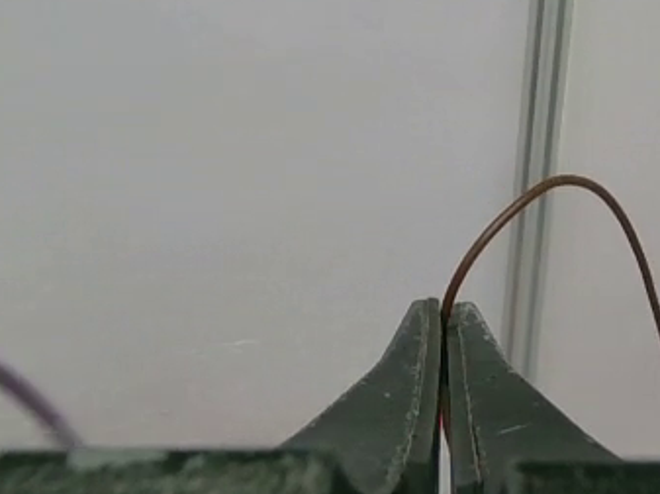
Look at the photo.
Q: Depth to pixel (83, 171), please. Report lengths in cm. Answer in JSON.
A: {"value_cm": 58.2}
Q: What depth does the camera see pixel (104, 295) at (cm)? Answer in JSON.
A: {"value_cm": 62.1}
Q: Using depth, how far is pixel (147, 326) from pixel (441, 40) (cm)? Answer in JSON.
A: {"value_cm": 35.6}
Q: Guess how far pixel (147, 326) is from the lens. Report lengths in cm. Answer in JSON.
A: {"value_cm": 64.8}
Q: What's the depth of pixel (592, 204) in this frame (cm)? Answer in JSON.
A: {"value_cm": 74.6}
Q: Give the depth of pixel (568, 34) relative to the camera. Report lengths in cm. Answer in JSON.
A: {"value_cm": 72.0}
